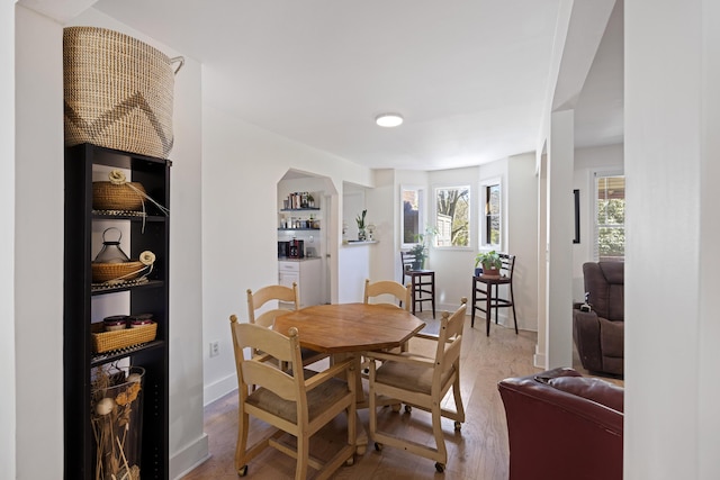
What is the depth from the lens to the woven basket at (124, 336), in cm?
140.7
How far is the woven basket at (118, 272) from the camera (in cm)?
139.2
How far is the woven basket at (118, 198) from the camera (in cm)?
140.0
